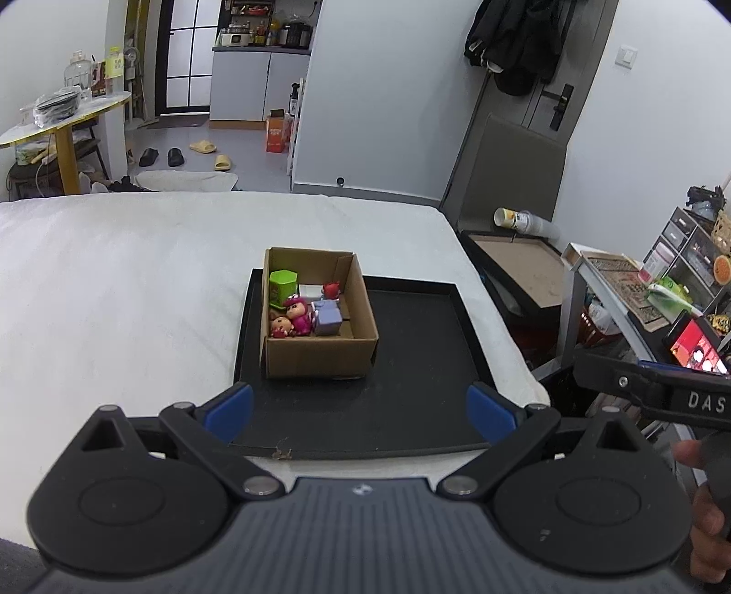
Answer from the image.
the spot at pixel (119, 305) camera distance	0.50 meters.
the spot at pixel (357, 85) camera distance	1.42 meters.
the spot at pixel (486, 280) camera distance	0.83 meters.
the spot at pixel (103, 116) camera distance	1.14 meters.
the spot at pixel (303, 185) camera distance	1.78 meters.
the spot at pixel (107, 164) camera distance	1.34 meters.
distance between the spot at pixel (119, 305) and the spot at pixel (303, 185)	1.45 meters.
